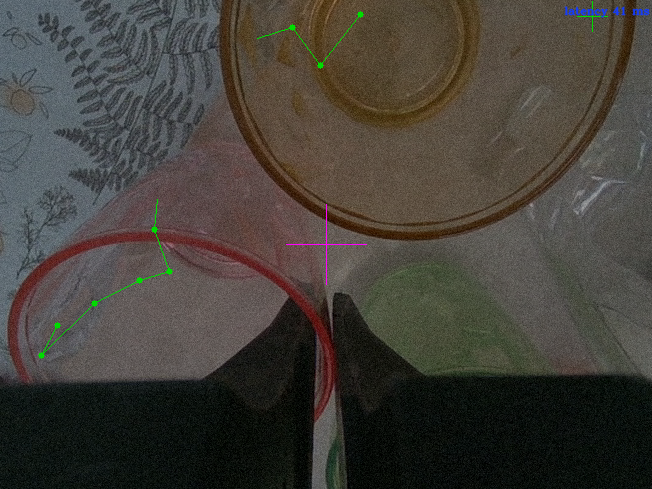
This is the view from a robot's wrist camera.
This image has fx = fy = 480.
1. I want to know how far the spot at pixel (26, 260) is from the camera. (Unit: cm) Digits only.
23.0
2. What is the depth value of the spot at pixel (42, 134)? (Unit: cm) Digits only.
20.4
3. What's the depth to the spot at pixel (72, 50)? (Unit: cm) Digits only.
18.9
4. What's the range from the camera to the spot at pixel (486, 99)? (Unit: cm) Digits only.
18.6
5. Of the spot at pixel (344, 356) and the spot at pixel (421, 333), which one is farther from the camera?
spot at pixel (421, 333)
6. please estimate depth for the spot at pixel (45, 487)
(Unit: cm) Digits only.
3.0
